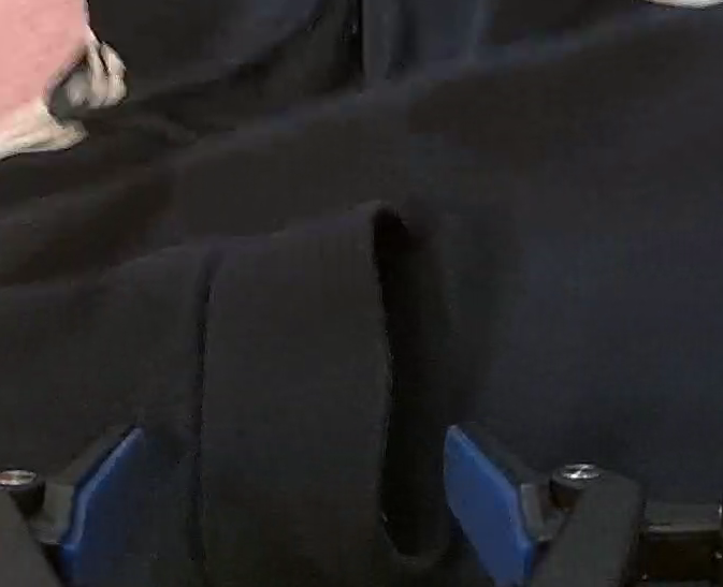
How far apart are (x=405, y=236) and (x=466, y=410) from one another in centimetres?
4.7

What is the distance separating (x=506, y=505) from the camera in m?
0.10

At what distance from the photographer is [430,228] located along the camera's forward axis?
205mm

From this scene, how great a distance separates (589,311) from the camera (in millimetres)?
186

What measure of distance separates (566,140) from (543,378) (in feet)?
0.22

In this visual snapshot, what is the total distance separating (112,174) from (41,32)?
5.70 inches

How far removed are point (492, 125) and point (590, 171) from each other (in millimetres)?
31

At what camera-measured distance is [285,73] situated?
25.0cm

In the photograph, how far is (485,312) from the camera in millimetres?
194

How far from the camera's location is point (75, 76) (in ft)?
1.01

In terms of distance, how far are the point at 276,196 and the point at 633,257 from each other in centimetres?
10.2

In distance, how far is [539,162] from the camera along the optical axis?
20.7cm

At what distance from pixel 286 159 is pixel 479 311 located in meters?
0.08

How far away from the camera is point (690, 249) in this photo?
0.18 m

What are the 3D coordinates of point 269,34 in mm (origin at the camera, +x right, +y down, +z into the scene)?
(-30, -86, 255)

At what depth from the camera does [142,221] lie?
23.3 centimetres

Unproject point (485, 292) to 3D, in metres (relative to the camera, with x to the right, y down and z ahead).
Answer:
(0.031, 0.000, 0.196)

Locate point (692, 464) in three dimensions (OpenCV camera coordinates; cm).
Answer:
(7.2, 3.8, 16.1)
